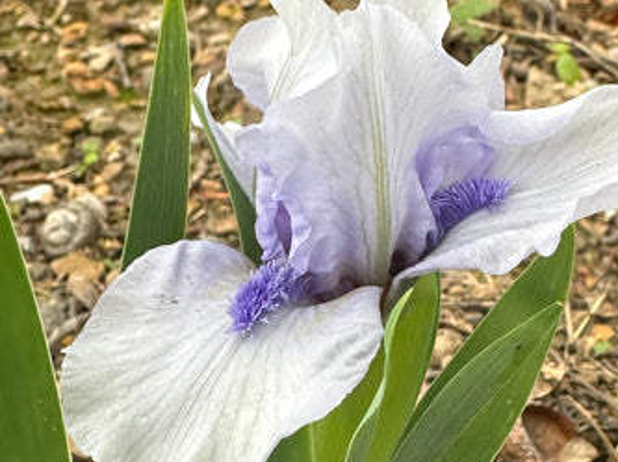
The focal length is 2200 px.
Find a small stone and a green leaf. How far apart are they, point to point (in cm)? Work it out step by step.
Small stone: at (71, 227), depth: about 64.2 cm
Green leaf: at (145, 236), depth: about 37.6 cm
Difference across the image: about 5.1 cm
Depth difference = 64.2 - 37.6 = 26.6 cm
Total distance = sqrt(difference across the image^2 + depth difference^2) = sqrt(5.1^2 + 26.6^2) = 27.1 cm
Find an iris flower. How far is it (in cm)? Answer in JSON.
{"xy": [336, 234], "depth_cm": 35.2}
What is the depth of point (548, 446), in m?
0.552
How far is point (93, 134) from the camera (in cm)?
70.4
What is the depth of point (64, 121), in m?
0.712
